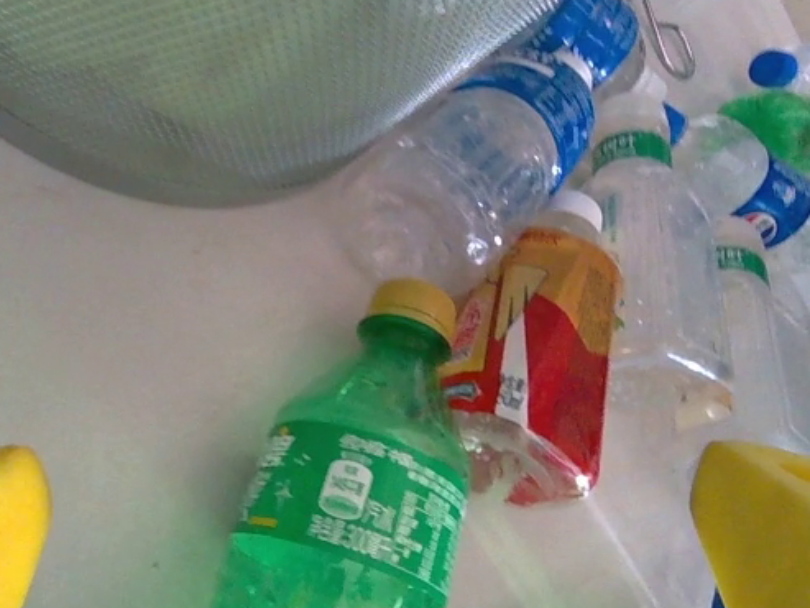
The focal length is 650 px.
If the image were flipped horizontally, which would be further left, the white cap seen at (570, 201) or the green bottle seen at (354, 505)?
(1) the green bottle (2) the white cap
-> 2
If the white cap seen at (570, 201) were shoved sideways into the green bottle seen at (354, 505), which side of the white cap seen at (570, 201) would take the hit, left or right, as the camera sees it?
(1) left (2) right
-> 1
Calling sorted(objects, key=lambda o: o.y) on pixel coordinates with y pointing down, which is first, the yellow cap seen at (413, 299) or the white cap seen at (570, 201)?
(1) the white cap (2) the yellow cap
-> 1
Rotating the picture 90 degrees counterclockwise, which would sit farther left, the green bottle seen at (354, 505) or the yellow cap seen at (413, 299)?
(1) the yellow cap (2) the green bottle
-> 1
